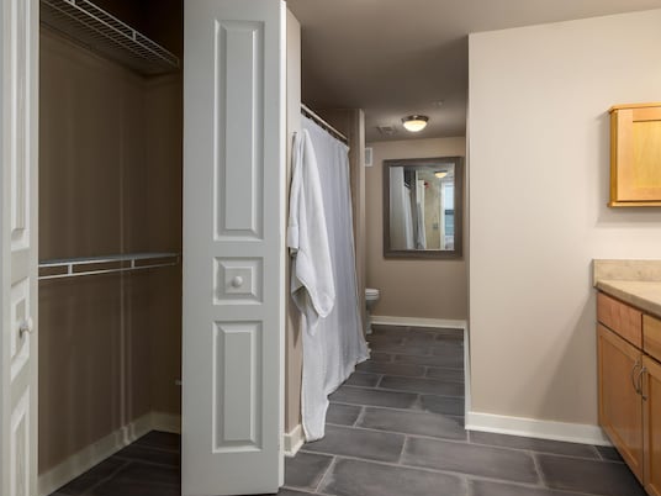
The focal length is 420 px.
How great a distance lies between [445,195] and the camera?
511 cm

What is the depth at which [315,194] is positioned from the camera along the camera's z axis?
7.56ft

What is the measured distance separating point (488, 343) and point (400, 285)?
110 inches

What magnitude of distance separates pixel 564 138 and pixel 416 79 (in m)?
1.35

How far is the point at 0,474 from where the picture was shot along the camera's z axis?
0.92 meters

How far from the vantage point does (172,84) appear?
2392 millimetres

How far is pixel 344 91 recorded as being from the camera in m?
3.63

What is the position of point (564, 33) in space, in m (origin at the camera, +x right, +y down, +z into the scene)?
(1.33, -1.22, 2.34)

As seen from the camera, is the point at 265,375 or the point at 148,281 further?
the point at 148,281

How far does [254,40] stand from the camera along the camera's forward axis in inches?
71.6

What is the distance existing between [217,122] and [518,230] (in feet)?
5.78

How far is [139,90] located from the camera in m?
2.41

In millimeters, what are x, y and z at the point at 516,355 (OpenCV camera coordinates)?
(1104, 640, 2467)

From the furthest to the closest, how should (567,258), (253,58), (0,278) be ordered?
(567,258), (253,58), (0,278)

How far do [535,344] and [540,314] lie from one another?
0.60 ft

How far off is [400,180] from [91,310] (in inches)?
155

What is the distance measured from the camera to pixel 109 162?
224 centimetres

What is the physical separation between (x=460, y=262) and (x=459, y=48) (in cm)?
286

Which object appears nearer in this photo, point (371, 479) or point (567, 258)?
point (371, 479)

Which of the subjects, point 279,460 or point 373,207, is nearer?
point 279,460

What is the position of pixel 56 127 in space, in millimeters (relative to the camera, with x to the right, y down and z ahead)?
(-1239, -545, 1954)

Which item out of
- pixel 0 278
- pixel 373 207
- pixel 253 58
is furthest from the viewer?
pixel 373 207

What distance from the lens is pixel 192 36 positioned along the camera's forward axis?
1.82m
